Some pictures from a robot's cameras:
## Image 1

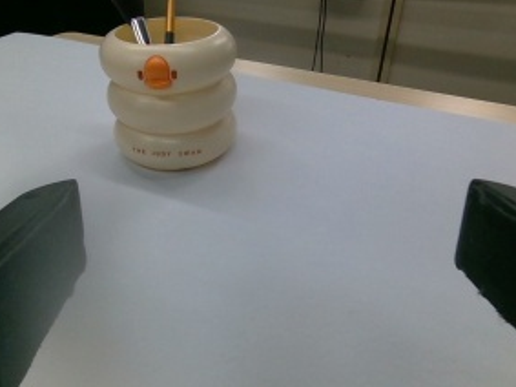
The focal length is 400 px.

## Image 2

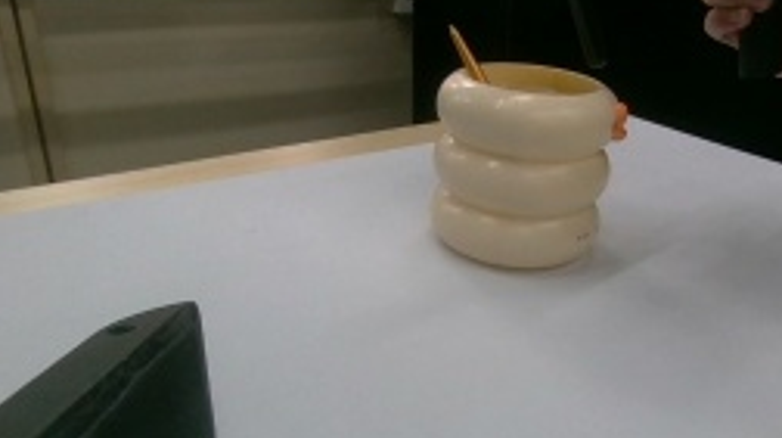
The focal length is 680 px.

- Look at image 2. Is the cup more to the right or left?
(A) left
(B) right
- (B)
